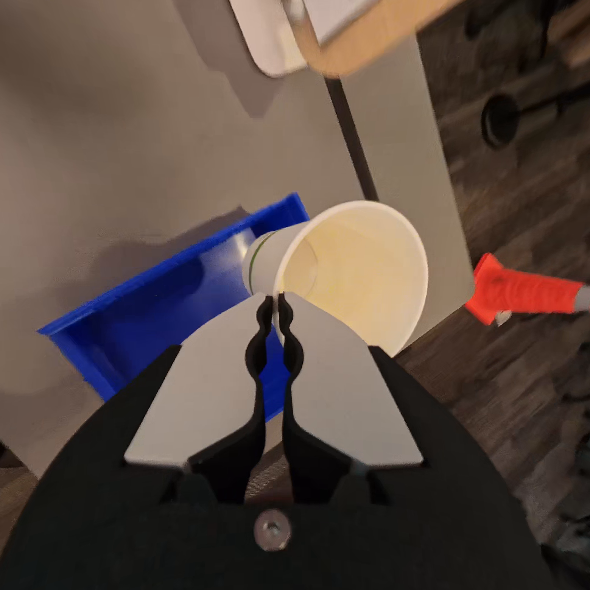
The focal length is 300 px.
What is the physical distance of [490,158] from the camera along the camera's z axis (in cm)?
166.8

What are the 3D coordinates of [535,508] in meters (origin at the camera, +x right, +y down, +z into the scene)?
(1.790, 1.628, 2.297)

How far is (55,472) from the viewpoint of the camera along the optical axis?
0.055 meters

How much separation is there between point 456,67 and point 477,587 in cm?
191.9

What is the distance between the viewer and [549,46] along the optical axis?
177.2 cm

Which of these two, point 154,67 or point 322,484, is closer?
point 322,484

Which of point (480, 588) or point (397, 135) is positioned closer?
point (480, 588)

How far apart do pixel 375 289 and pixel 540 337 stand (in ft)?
7.988

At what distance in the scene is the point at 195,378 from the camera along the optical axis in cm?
7.9

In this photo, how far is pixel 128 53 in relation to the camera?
0.348m

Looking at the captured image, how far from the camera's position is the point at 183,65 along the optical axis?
0.374m

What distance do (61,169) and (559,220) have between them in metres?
2.480

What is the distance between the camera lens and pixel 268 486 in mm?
1299

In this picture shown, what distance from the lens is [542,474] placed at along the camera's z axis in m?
2.284

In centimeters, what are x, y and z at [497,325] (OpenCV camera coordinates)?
(116.3, 19.8, 185.8)

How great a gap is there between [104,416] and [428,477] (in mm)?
73

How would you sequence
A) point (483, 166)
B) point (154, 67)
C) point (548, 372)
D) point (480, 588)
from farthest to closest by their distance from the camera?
point (548, 372) → point (483, 166) → point (154, 67) → point (480, 588)

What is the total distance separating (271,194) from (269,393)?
0.901 ft

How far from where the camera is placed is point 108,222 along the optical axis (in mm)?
348

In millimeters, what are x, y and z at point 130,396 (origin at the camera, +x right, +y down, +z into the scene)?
(-42, 26, 73)

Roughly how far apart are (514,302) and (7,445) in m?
1.861

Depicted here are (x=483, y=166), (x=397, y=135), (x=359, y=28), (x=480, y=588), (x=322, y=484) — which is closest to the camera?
(x=480, y=588)
